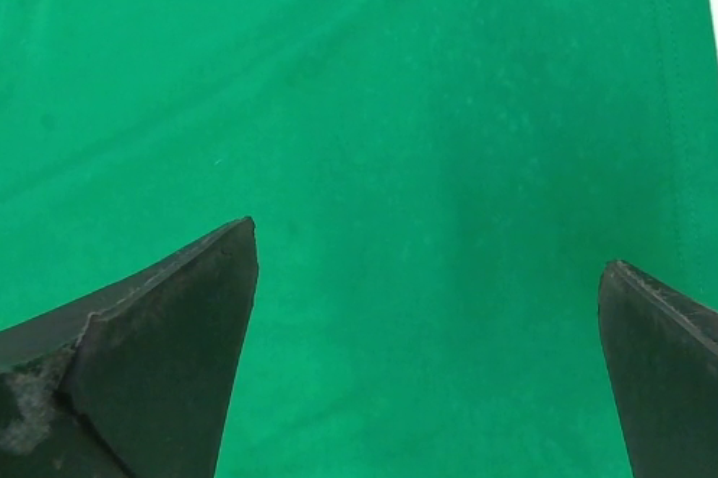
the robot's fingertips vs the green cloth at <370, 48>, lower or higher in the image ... lower
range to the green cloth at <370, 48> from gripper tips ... 16.4 cm
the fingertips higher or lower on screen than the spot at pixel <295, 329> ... higher
